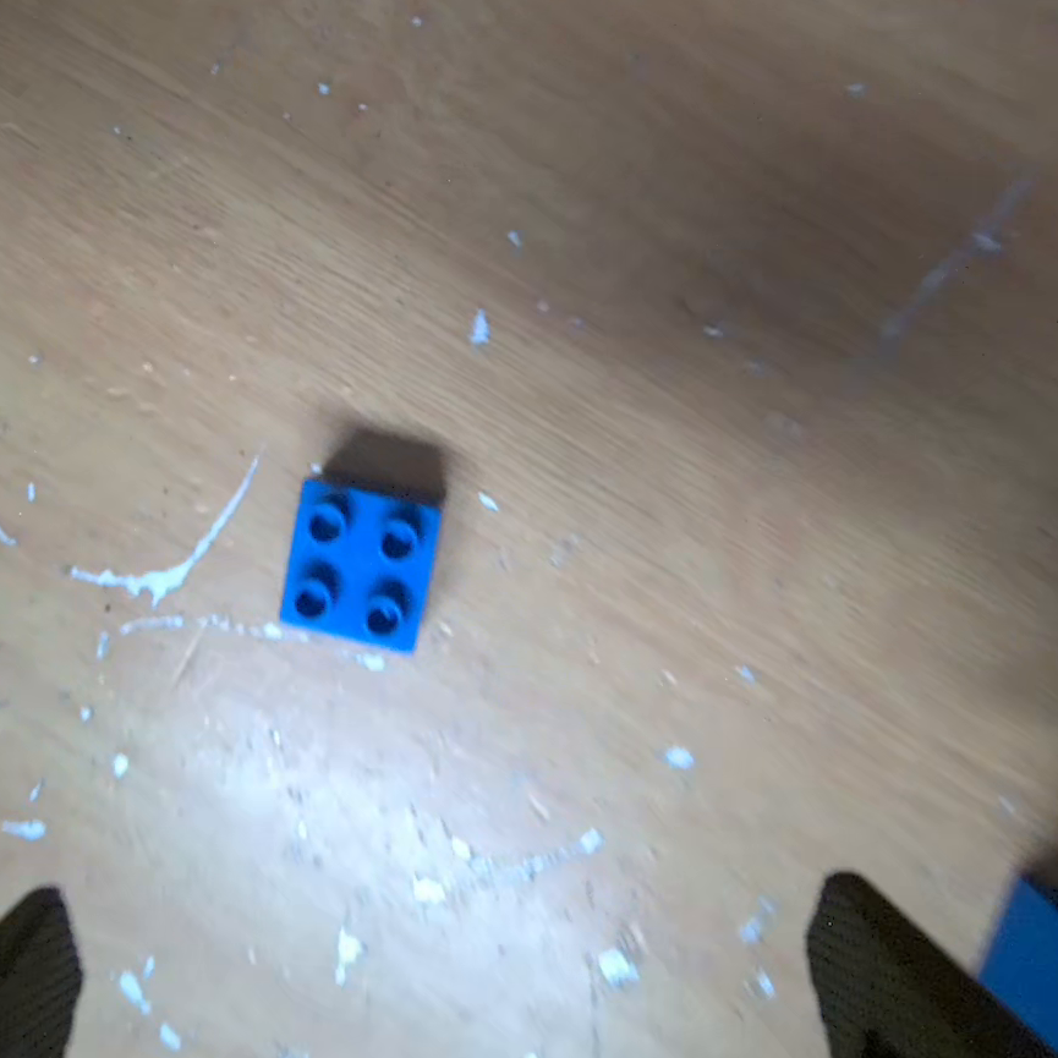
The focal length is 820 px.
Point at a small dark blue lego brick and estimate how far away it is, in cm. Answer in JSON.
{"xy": [365, 538], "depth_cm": 17.8}
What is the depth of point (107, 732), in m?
0.208
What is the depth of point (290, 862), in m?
0.206
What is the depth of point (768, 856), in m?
0.196
